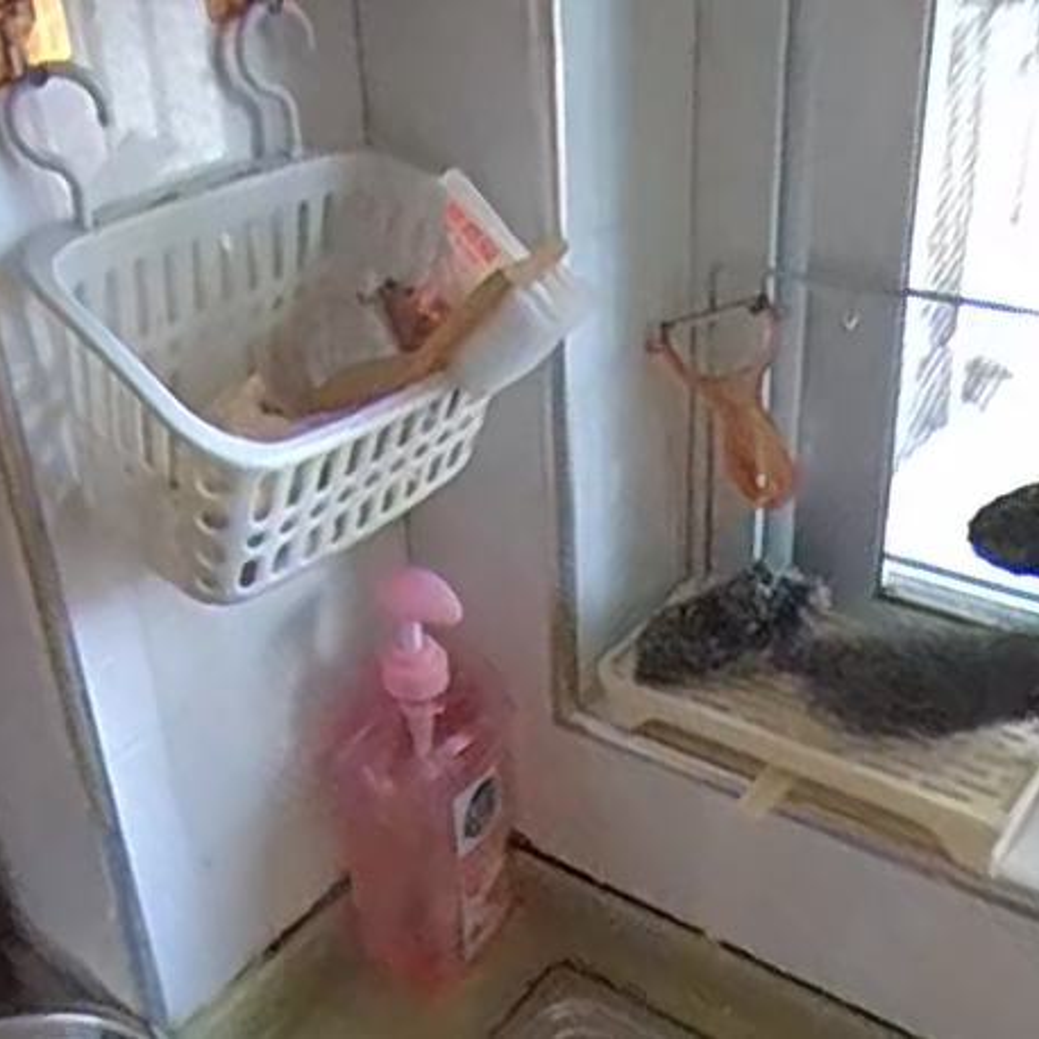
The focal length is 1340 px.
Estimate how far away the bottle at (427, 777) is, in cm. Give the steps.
Edge pixels: (384, 585), (472, 958)
Real span ~ 21.9 cm
Apparent span = sqrt((472 - 384)**2 + (958 - 585)**2) = 383 px
Depth = focal length * real span / apparent span = 1340 * 21.9 / 383 = 76.6 cm
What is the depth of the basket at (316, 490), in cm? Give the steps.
Edge pixels: (31, 294), (438, 185)
Real span ~ 18.3 cm
Apparent span = sqrt((438 - 31)**2 + (294 - 185)**2) = 421 px
Depth = focal length * real span / apparent span = 1340 * 18.3 / 421 = 58.2 cm
